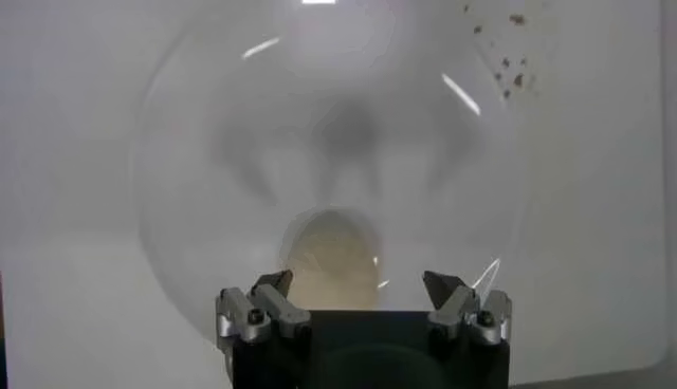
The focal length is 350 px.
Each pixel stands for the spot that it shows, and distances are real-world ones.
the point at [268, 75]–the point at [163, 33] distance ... 96 mm.
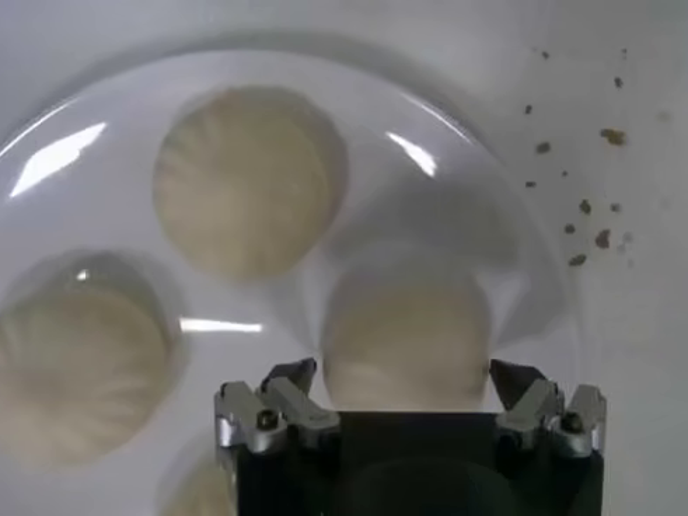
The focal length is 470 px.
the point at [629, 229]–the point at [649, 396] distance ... 97 mm.
